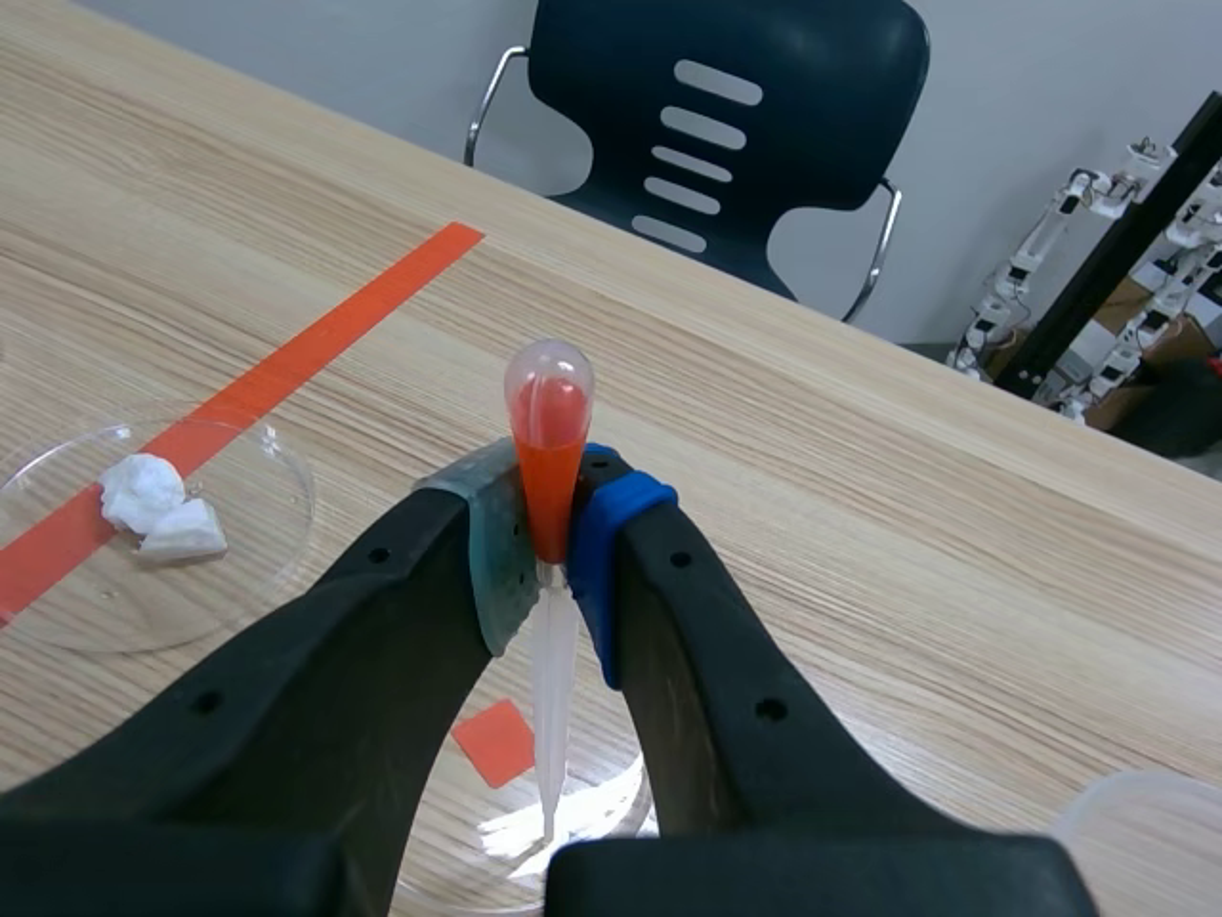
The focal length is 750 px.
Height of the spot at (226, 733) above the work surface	15 cm.
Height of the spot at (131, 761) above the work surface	15 cm.
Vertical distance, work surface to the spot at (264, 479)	0 cm.
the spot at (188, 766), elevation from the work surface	15 cm.
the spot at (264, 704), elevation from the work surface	15 cm.
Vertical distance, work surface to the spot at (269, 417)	0 cm.
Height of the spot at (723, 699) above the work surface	15 cm.
